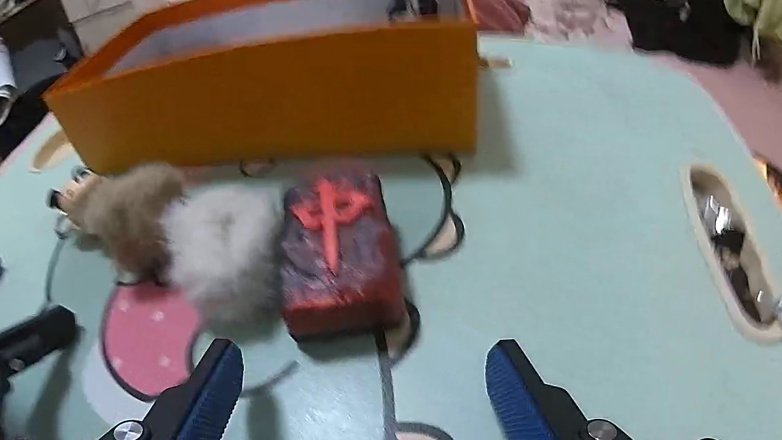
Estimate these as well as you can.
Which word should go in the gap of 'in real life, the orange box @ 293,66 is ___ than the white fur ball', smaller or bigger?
bigger
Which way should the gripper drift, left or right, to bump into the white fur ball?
left
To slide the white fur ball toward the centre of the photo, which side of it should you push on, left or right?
left
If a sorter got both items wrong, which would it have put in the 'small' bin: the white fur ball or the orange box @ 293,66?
the orange box
